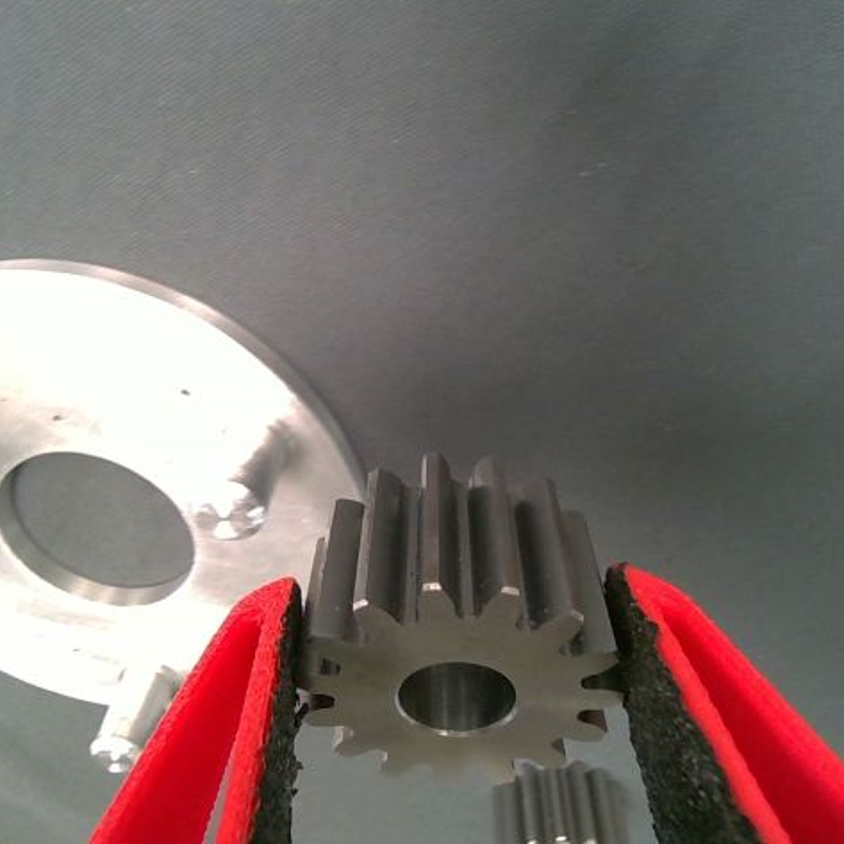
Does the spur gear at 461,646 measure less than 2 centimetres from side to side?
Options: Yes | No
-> No
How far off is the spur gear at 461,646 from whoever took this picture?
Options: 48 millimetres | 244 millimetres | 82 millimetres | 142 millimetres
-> 82 millimetres
